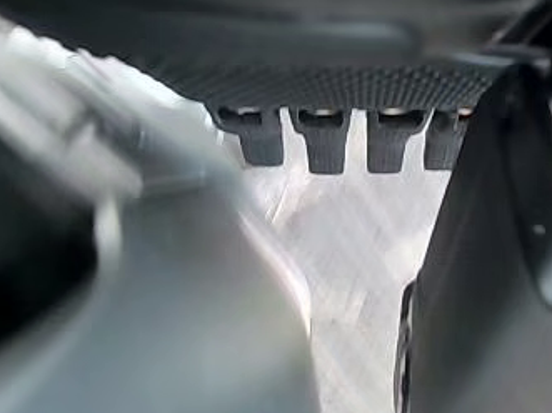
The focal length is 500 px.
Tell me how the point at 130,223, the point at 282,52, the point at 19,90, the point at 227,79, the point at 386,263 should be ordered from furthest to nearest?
1. the point at 386,263
2. the point at 19,90
3. the point at 130,223
4. the point at 227,79
5. the point at 282,52

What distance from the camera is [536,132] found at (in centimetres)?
4.7

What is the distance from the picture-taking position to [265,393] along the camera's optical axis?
101mm

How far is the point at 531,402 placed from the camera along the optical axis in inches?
2.24

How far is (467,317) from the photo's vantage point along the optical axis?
0.193 ft

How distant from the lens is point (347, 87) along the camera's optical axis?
3.02 inches

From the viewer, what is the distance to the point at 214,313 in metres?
0.105

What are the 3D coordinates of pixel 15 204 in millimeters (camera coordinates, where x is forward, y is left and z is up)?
(96, 45, 0)

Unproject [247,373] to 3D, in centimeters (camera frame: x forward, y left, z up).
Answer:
(10.0, 0.5, -3.4)

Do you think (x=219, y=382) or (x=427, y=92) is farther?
(x=219, y=382)

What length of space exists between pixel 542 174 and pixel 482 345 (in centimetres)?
2.3

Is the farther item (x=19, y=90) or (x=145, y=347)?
(x=19, y=90)

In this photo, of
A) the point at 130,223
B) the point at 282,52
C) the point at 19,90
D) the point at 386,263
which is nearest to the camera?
the point at 282,52

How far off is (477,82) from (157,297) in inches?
2.78

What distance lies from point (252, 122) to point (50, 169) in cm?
4.1

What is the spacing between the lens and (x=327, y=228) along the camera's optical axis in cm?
64.1

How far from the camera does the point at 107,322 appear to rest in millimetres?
92

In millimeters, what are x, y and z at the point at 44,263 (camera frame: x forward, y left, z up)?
(92, 39, -10)

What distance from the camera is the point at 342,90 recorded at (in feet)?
0.259

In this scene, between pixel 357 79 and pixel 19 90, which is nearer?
pixel 357 79

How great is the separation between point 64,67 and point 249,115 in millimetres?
116

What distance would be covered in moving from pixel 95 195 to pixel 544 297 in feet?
0.298

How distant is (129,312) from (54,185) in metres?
0.030
